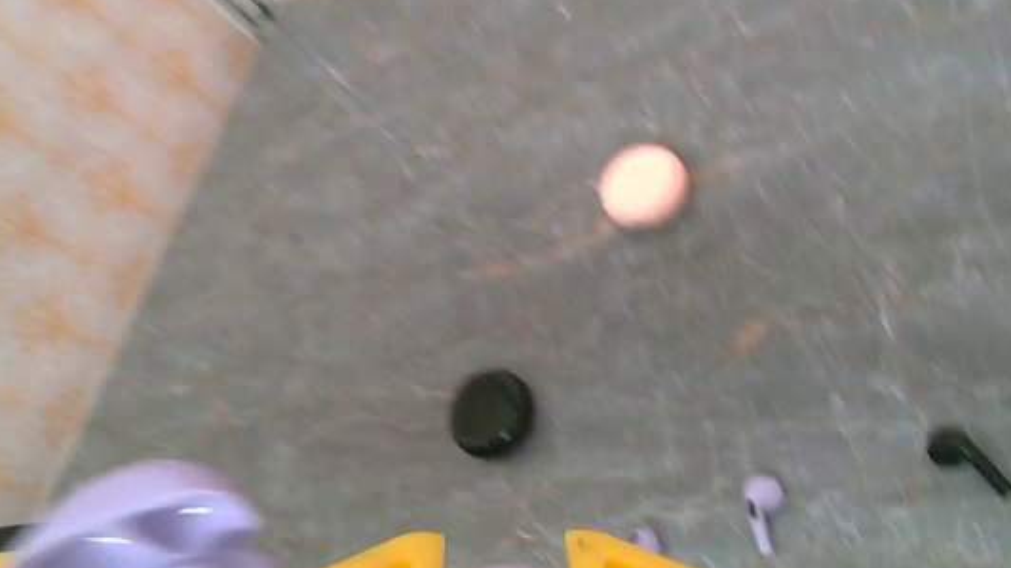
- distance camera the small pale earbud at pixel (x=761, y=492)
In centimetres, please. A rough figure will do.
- About 32 cm.
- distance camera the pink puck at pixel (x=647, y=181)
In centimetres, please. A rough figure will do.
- About 41 cm.
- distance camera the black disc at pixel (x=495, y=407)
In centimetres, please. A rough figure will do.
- About 40 cm.
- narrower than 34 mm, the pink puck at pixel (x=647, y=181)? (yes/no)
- No.
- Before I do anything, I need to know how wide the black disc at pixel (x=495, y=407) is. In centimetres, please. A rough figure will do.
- About 5 cm.
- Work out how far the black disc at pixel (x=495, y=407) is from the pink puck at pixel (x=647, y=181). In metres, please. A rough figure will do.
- About 0.15 m.
